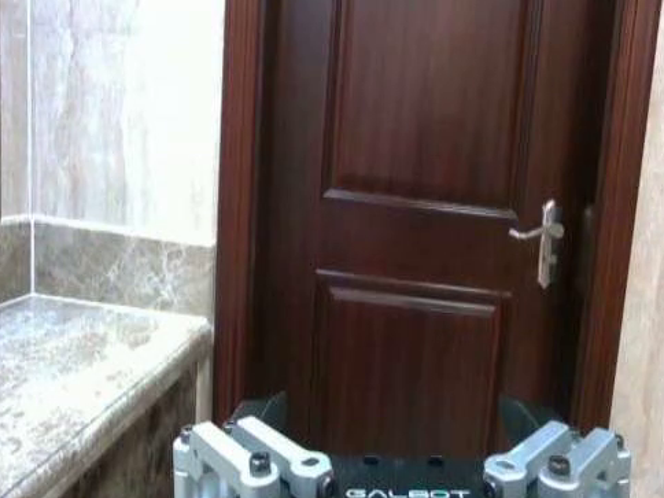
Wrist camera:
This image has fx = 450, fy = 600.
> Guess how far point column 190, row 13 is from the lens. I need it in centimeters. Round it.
About 89 cm
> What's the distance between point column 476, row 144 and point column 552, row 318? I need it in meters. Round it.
About 0.33 m
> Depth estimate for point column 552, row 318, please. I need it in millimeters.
About 943 mm
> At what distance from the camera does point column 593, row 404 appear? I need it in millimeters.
About 836 mm
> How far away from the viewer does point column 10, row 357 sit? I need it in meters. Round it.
About 0.67 m
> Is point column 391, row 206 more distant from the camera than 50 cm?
Yes
